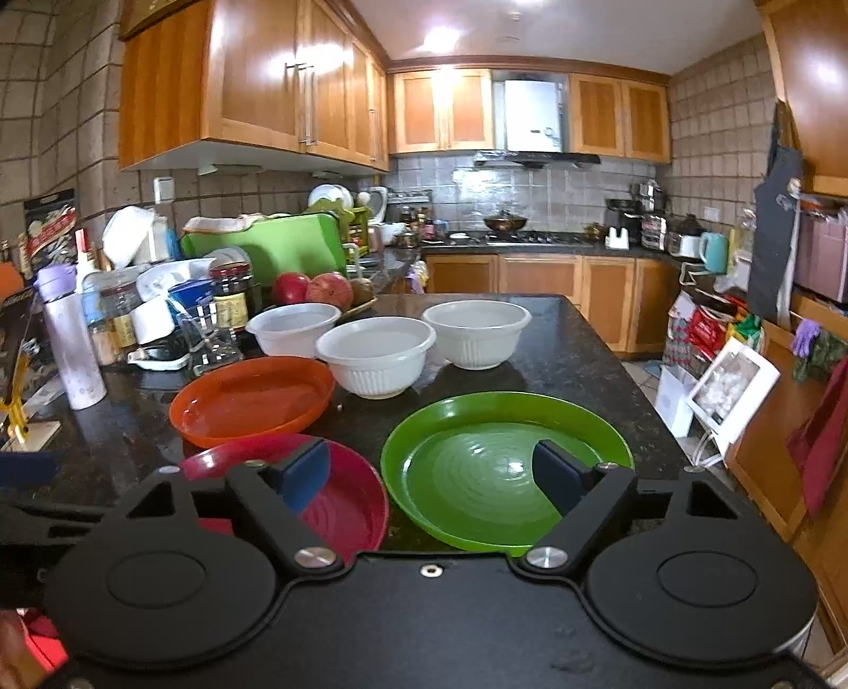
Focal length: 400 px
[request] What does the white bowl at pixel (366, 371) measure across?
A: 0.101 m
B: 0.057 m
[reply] A: 0.101 m
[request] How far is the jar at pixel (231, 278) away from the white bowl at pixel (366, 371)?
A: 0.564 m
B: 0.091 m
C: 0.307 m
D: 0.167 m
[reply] C: 0.307 m
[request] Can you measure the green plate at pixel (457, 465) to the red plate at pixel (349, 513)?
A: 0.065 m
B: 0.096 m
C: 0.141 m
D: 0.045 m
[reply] B: 0.096 m
